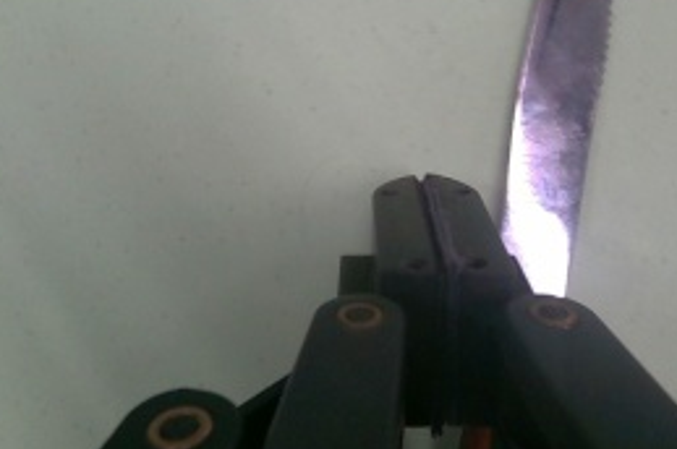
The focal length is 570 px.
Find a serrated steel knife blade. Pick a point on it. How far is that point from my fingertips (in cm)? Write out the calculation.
Where the fingertips would meet: pixel (412, 223), depth: about 11.2 cm
Serrated steel knife blade: pixel (550, 123), depth: about 11.4 cm
Ahead = object depth - fingertip depth = 11.4 - 11.2 = 0.2 cm
Right of the fingertips: about 2.8 cm
Down from the fingertips: about -2.0 cm
Distance = sqrt(ahead^2 + right^2 + down^2) = sqrt(0.2^2 + 2.8^2 + (-2.0)^2) = 3.4 cm
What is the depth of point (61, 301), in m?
0.12
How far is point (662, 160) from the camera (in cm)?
11.1
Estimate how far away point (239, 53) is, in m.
0.12
